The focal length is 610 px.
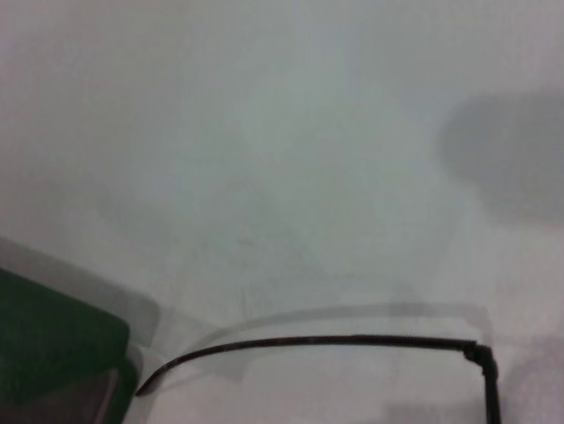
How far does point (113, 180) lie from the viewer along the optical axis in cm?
31.9

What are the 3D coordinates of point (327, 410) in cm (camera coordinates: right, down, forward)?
(1.9, 8.4, 26.1)

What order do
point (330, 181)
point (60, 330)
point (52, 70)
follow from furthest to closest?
1. point (52, 70)
2. point (330, 181)
3. point (60, 330)

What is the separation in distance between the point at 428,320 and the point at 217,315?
95 mm

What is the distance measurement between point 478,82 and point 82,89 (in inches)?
8.23

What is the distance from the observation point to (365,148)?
28.6 centimetres

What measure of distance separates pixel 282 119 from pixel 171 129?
0.194 ft

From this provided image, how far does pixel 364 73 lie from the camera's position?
0.974 feet

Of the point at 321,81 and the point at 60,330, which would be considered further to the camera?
the point at 321,81

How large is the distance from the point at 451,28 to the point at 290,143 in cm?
9.4

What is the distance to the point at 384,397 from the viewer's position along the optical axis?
10.09 inches

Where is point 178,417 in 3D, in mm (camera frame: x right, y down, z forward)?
(-46, 91, 277)

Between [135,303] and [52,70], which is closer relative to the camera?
[135,303]

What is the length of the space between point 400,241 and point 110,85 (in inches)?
7.07

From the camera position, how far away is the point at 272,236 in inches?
11.29

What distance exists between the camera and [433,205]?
271 millimetres

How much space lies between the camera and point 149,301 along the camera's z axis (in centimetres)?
29.5

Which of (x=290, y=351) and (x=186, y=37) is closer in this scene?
(x=290, y=351)

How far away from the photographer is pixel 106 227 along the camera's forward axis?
31.2cm

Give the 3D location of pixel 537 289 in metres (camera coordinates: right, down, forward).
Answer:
(0.105, 0.032, 0.251)

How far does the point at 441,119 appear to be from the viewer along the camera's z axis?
0.280m

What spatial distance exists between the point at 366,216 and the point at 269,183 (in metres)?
0.050

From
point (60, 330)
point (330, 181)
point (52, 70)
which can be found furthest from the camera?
point (52, 70)
